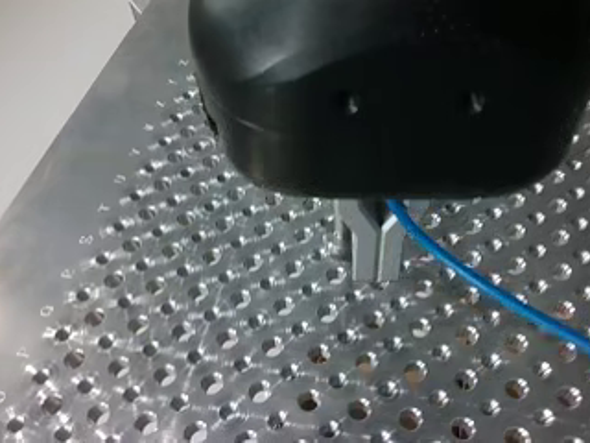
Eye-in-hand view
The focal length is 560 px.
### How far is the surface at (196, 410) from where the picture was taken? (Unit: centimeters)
22.4 cm

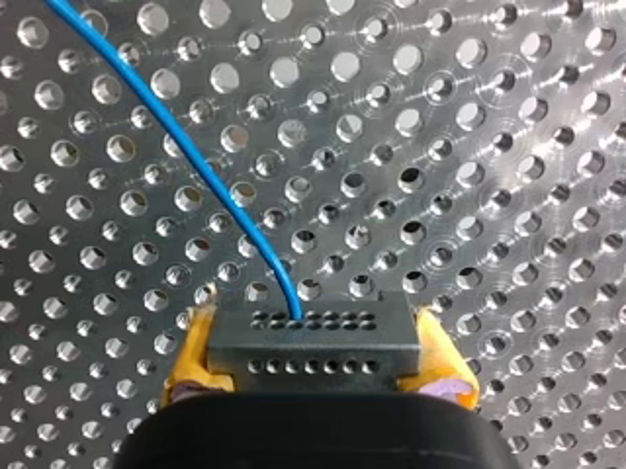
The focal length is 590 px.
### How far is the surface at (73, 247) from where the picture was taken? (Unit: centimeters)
22.1 cm

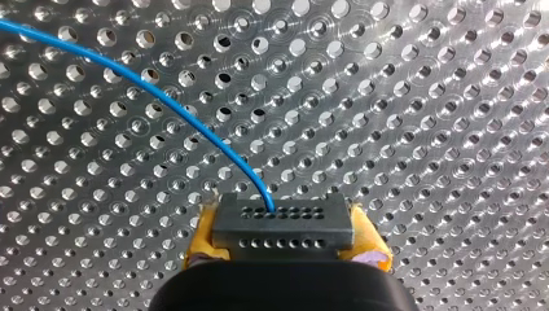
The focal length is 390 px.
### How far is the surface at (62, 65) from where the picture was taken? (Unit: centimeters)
21.3 cm

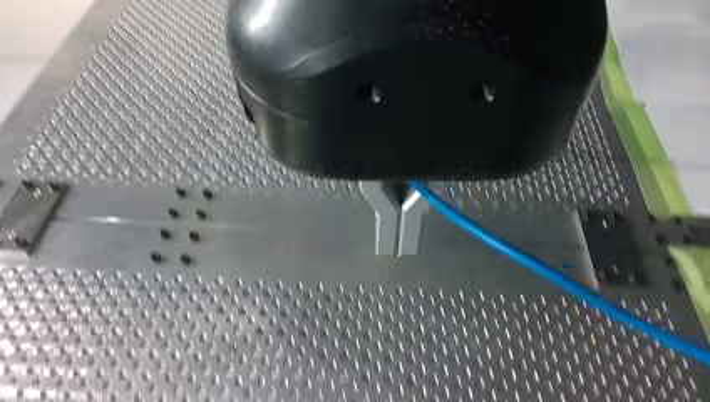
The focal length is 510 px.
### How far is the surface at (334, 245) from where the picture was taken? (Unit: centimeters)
53.7 cm

